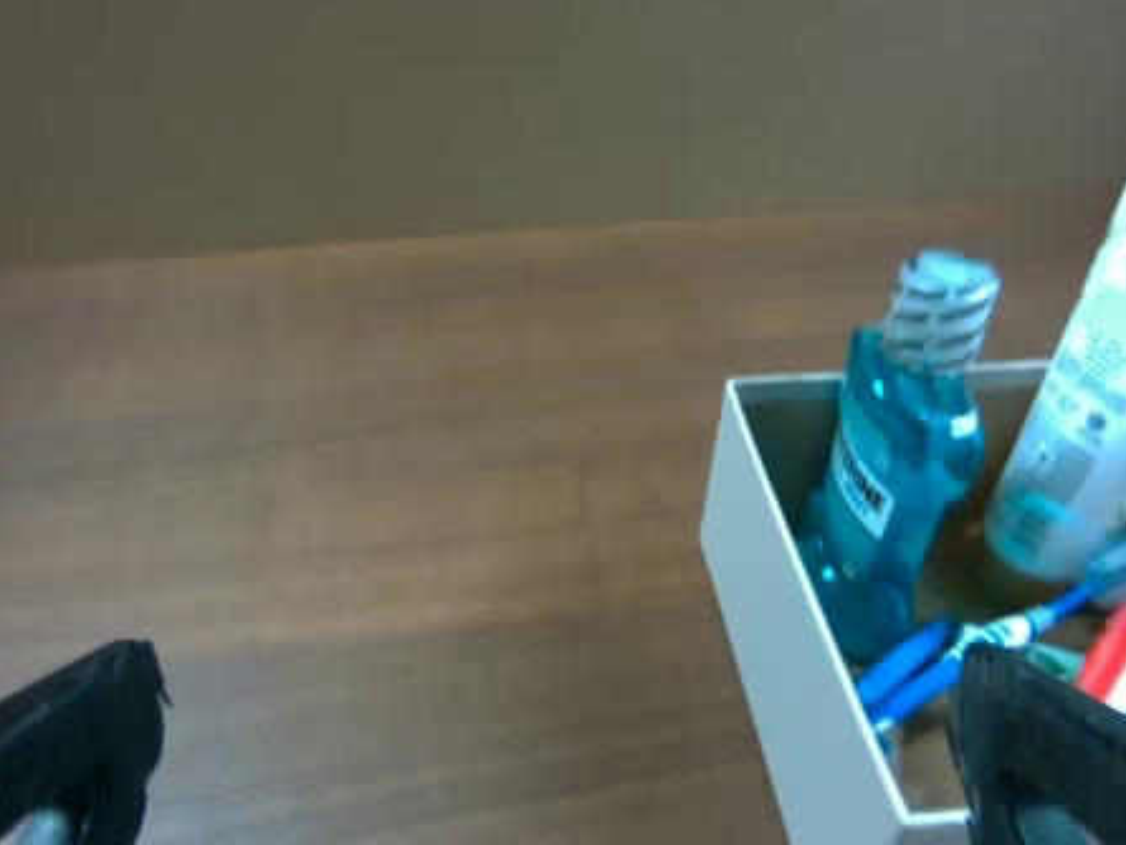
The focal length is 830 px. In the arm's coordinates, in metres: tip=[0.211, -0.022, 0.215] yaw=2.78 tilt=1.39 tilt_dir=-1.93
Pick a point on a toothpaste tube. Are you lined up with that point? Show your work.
Toothpaste tube: at (1124, 664)
Where the gripper would land, going straight down: below the picture
Error right in the picture ≈ 0.211 m
Error up in the picture ≈ 0.128 m
Picture right, in the arm's axes = (cos(yaw), sin(yaw)) = (cos(2.78), sin(2.78)) = (-0.935, 0.354)
Picture up, in the arm's axes = (-sin(yaw), cos(yaw)) = (-0.354, -0.935)
Move = error right · picture right + error up · picture up = 0.211 · (-0.935, 0.354) + 0.128 · (-0.354, -0.935) = (-0.243, -0.045) m
New position = tip + move = (0.211, -0.022) + (-0.243, -0.045) = (-0.032, -0.067) m
Length of the move = √((-0.243)² + (-0.045)²) = 0.247 m
Lined up (within 0.02 m)? 0.247 ≥ 0.02, so no
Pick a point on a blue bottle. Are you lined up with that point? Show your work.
Blue bottle: at (909, 441)
Where the gripper would land, going straight down: below the picture
Error right in the picture ≈ 0.123 m
Error up in the picture ≈ 0.165 m
Picture right, in the arm's axes = (cos(yaw), sin(yaw)) = (cos(2.78), sin(2.78)) = (-0.935, 0.354)
Picture up, in the arm's axes = (-sin(yaw), cos(yaw)) = (-0.354, -0.935)
Move = error right · picture right + error up · picture up = 0.123 · (-0.935, 0.354) + 0.165 · (-0.354, -0.935) = (-0.173, -0.111) m
New position = tip + move = (0.211, -0.022) + (-0.173, -0.111) = (0.038, -0.133) m
Length of the move = √((-0.173)² + (-0.111)²) = 0.206 m
Lined up (within 0.02 m)? 0.206 ≥ 0.02, so no
